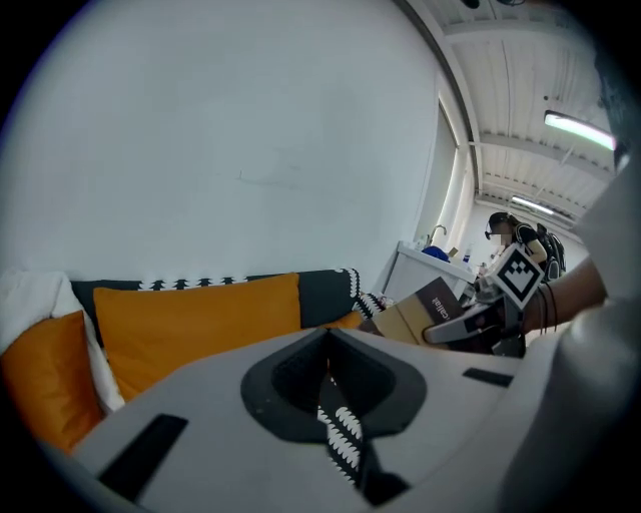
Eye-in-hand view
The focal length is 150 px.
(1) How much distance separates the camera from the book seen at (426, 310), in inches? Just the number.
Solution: 7.9
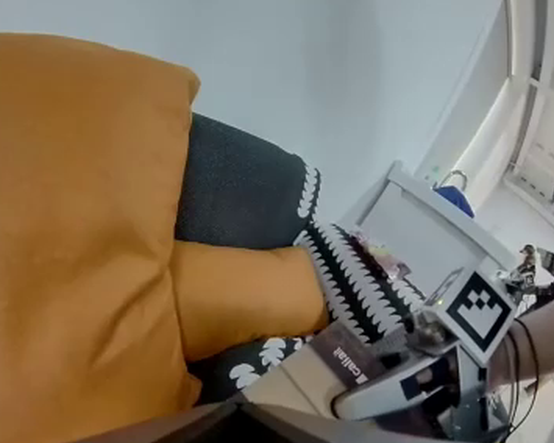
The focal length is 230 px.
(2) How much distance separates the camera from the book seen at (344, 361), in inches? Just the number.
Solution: 7.9
